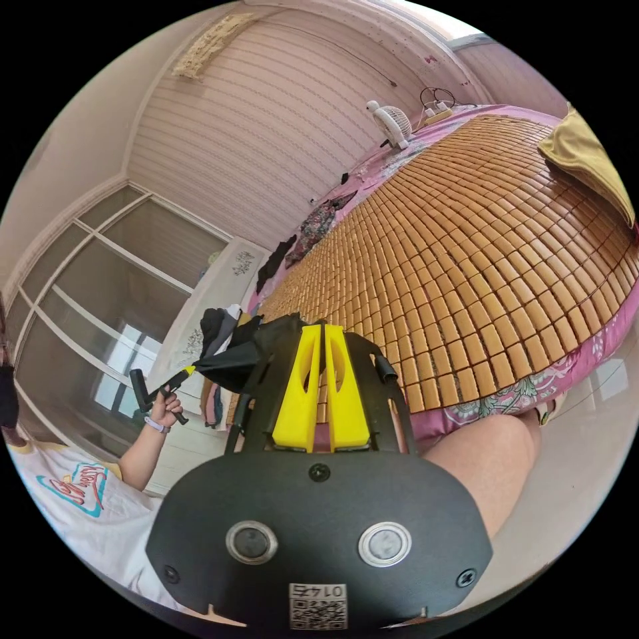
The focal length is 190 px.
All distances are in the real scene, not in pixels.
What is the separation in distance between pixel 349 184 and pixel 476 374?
154.4 cm

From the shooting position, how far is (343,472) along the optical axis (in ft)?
0.143

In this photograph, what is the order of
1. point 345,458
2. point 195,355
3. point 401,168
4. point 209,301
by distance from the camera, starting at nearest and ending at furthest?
1. point 345,458
2. point 401,168
3. point 195,355
4. point 209,301

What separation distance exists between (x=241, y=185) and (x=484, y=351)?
256.9 centimetres

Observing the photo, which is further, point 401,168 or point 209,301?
point 209,301

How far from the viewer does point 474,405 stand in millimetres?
191

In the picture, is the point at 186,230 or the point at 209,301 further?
the point at 186,230

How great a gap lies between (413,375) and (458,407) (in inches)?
3.52

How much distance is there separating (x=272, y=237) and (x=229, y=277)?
2.805ft

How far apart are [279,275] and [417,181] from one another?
119.7 centimetres

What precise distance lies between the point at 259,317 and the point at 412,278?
1.040 m

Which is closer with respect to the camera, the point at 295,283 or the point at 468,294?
the point at 468,294

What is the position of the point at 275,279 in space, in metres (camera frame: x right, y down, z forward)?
(-0.368, -0.407, 1.552)

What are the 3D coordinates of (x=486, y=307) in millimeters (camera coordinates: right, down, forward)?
(255, -29, 214)

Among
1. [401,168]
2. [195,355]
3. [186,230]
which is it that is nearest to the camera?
[401,168]

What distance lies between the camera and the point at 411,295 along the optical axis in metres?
0.348

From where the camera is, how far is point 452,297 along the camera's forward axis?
10.56 inches

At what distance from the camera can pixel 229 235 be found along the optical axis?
88.54 inches

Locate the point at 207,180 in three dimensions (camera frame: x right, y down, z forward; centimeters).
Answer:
(-136.7, -179.5, 162.1)

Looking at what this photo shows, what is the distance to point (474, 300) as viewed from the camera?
233mm

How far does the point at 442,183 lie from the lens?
0.385 m

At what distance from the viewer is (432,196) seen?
405 mm

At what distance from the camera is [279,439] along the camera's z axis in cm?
5.8
